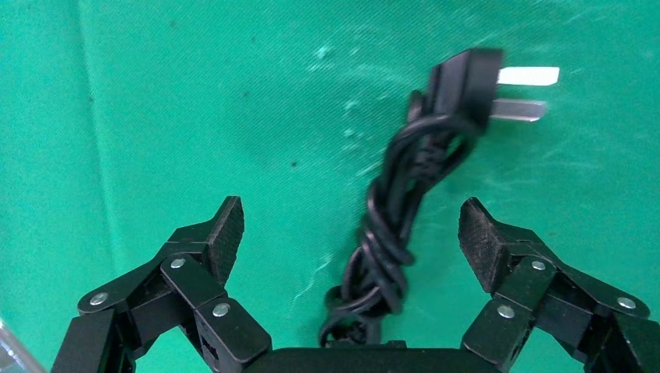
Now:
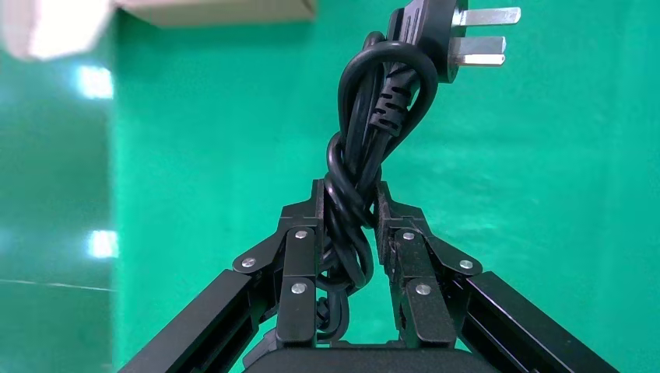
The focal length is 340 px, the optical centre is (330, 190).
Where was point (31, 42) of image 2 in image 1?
out of view
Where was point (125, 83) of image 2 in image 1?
out of view
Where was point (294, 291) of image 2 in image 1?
on the gripper
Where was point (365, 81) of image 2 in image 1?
moved
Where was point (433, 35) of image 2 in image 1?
moved
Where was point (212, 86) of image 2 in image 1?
out of view
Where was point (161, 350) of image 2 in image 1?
on the gripper
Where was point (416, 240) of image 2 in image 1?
on the gripper
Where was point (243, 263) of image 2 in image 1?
on the gripper
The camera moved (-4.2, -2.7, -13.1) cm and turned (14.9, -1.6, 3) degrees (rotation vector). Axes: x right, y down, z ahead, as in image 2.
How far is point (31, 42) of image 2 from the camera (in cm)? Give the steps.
Same point in image 1: out of view, so can't triangulate
Depth by eye ≈ 38.4 cm
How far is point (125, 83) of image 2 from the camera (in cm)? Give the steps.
Same point in image 1: out of view, so can't triangulate
Depth by eye ≈ 36.4 cm
